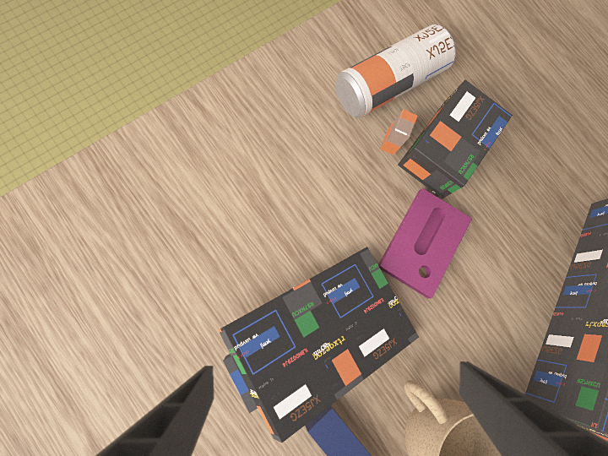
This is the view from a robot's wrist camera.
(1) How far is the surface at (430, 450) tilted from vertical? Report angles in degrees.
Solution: approximately 1 degree
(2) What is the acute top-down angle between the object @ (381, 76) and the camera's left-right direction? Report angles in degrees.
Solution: approximately 32 degrees
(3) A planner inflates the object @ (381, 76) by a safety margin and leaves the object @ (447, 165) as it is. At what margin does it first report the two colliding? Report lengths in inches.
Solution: approximately 1.1 inches
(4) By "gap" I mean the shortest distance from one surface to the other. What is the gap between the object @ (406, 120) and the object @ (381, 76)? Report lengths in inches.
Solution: approximately 0.9 inches
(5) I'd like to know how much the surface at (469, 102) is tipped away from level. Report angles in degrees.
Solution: approximately 0 degrees
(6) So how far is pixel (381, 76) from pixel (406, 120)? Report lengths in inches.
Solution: approximately 2.2 inches
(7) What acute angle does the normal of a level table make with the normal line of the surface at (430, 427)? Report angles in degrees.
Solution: approximately 88 degrees
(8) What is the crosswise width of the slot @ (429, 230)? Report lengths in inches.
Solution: approximately 0.6 inches
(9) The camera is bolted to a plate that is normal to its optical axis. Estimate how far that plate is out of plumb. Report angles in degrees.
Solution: approximately 77 degrees
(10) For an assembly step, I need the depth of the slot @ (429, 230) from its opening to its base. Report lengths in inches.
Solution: approximately 0.3 inches
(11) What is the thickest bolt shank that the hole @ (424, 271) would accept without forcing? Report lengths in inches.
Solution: approximately 0.5 inches
